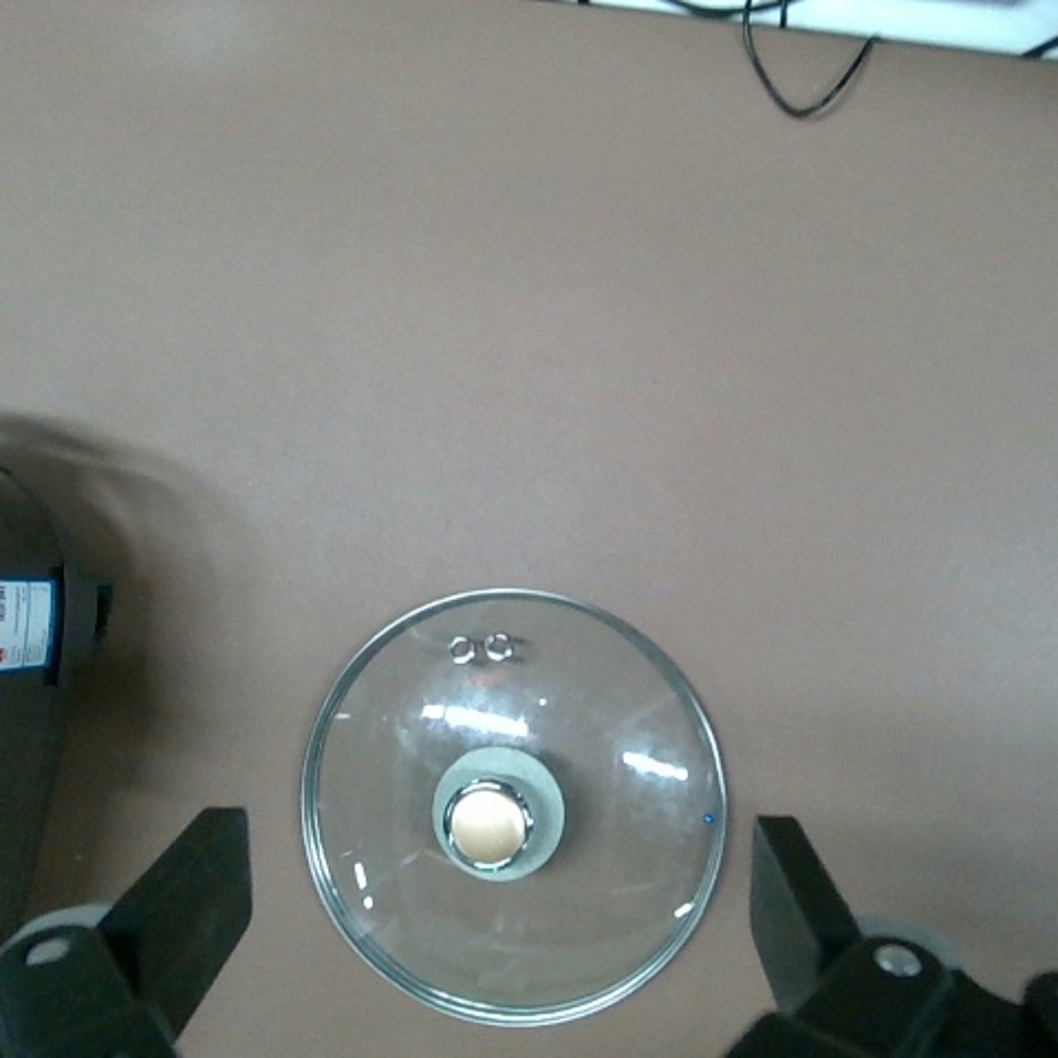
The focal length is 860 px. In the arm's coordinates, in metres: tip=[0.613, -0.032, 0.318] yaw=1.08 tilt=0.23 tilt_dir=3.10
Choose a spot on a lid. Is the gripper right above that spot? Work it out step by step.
Lid: pixel (516, 783)
Going straight down, the gripper lands at: (597, 713)
Gap right in the picture: about -0.042 m
Gap up in the picture: about -0.032 m
Picture right, in the arm's axes = (cos(yaw), sin(yaw)) = (cos(1.08), sin(1.08)) = (0.471, 0.882)
Picture up, in the arm's axes = (-sin(yaw), cos(yaw)) = (-0.882, 0.471)
Move = gap right * picture right + gap up * picture up = -0.042 * (0.471, 0.882) + (-0.032) * (-0.882, 0.471) = (0.008, -0.052) m
Goal = tip + move = (0.613, -0.032) + (0.008, -0.052) = (0.621, -0.084) m
Length of the move = sqrt(0.008^2 + (-0.052)^2) = 0.053 m
Lined up (within 0.02 m)? 0.053 >= 0.02, so no
